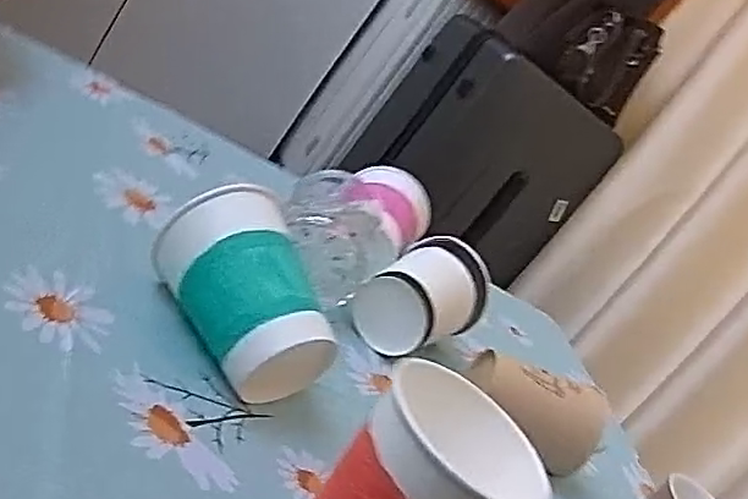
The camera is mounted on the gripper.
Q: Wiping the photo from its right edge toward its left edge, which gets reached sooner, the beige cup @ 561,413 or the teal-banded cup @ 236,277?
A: the beige cup
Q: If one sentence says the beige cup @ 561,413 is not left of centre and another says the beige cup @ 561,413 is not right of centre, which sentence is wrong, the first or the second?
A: the second
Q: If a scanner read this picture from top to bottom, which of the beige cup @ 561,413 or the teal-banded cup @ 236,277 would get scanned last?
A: the beige cup
